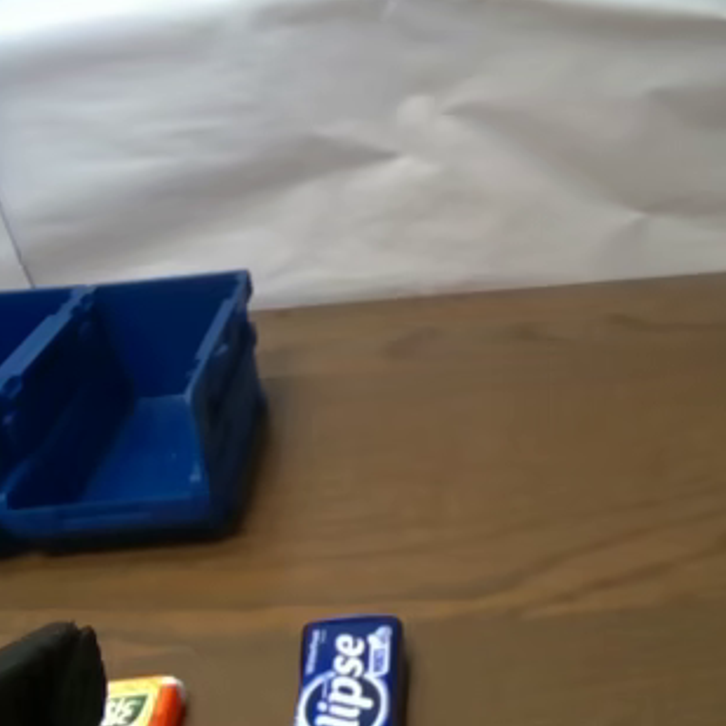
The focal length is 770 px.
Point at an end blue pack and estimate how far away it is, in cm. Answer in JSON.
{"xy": [344, 717], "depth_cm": 25.1}
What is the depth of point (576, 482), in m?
0.40
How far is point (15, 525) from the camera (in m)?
0.35
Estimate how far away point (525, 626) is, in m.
0.32
